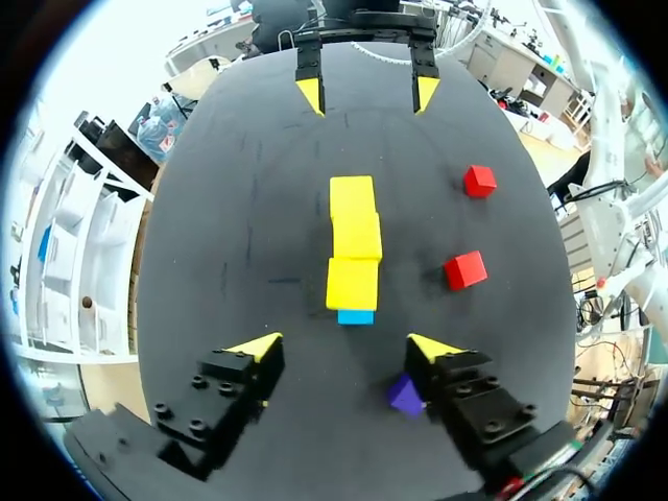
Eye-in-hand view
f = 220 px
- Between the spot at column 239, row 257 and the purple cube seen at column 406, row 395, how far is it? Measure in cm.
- 22.5 cm
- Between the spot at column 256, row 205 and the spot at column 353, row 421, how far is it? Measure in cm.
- 27.1 cm
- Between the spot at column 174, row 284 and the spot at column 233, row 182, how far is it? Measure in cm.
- 16.1 cm
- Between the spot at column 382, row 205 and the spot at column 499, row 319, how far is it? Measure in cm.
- 19.4 cm
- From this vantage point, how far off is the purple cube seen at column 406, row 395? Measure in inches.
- 6.3 in
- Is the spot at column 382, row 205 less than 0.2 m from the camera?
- No
